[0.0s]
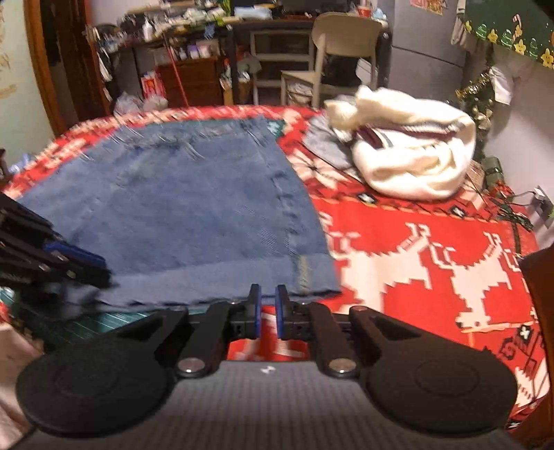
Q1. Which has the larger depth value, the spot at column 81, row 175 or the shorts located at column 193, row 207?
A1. The spot at column 81, row 175.

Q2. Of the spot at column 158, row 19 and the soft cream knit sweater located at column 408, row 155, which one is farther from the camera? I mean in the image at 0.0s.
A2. The spot at column 158, row 19.

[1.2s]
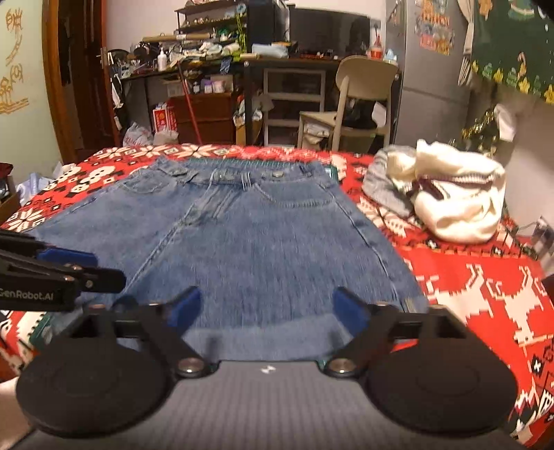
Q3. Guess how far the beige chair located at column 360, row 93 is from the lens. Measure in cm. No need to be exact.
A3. 92 centimetres.

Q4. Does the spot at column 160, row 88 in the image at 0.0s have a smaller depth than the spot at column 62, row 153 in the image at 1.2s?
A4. No.

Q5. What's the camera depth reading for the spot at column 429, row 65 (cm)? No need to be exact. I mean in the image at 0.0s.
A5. 105 centimetres.

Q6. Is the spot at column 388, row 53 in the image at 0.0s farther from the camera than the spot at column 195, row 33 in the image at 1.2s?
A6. No.

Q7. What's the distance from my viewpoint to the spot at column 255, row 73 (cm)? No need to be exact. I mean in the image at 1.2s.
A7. 165 centimetres.

